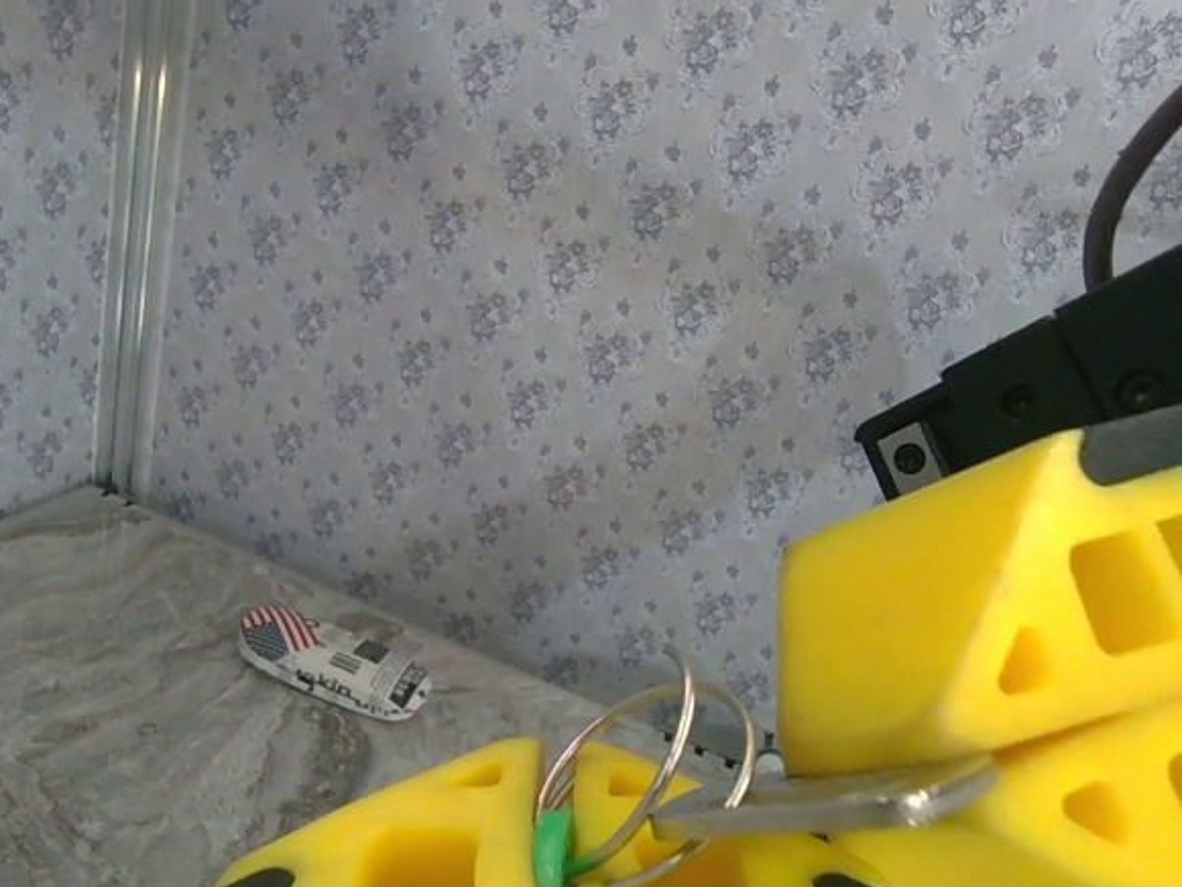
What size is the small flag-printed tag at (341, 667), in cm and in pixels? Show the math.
Real size ≈ 16.1 cm
Edges: (241, 628), (424, 700)
Apparent size = √((424 - 241)² + (700 - 628)²) = 197 px
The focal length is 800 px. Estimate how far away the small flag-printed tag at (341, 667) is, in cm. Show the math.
Depth = focal length × real size / apparent size = 800 × 16.1 / 197 = 65.4 cm
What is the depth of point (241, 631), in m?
0.653
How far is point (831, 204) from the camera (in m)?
0.624
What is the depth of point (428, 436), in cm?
78.5
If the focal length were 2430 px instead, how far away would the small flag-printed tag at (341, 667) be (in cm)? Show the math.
Depth = focal length × real size / apparent size = 2430 × 16.1 / 197 = 198.6 cm
